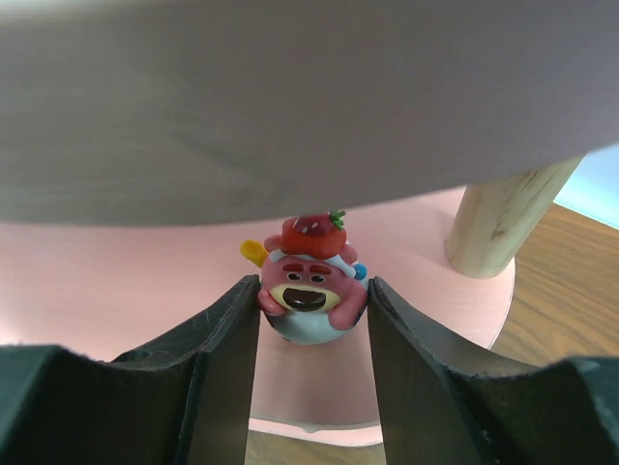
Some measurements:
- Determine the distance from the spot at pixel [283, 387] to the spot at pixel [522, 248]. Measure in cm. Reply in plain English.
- The direct distance between the spot at pixel [283, 387] and the spot at pixel [522, 248] works out to 33.2 centimeters.
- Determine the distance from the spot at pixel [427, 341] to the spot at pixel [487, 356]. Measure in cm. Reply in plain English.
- The direct distance between the spot at pixel [427, 341] and the spot at pixel [487, 356] works out to 1.3 centimeters.
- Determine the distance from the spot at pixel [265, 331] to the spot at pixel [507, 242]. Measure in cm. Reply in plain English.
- The direct distance between the spot at pixel [265, 331] and the spot at pixel [507, 242] works out to 11.2 centimeters.
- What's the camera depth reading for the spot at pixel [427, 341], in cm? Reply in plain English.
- Relative to the camera, the spot at pixel [427, 341] sits at a depth of 8.5 centimeters.
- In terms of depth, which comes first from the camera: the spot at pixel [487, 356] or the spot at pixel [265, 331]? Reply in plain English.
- Looking at the spot at pixel [487, 356] and the spot at pixel [265, 331], the camera sits closer to the spot at pixel [487, 356].
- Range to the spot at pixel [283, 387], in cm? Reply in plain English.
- Relative to the camera, the spot at pixel [283, 387] sits at a depth of 16.5 centimeters.
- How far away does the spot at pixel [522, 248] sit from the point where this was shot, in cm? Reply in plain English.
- The spot at pixel [522, 248] appears at a camera distance of 39.7 centimeters.
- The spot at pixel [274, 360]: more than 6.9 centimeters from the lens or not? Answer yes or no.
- yes
